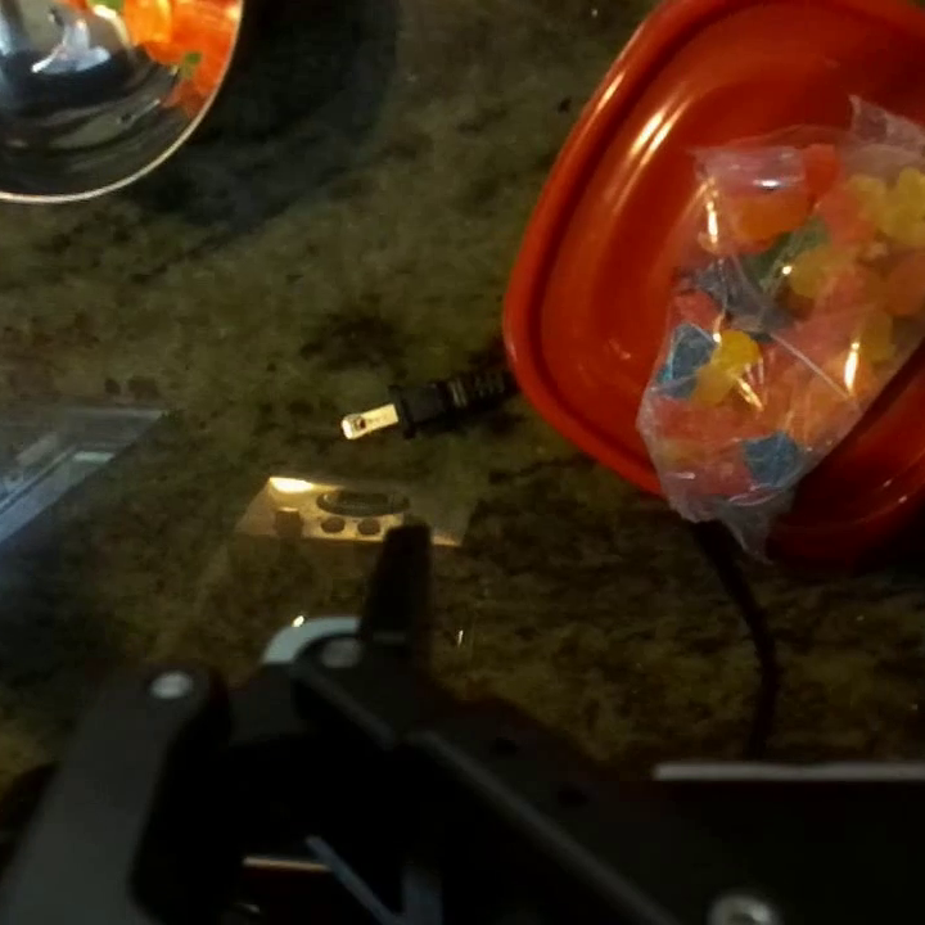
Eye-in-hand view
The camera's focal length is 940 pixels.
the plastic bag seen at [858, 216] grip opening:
3 in
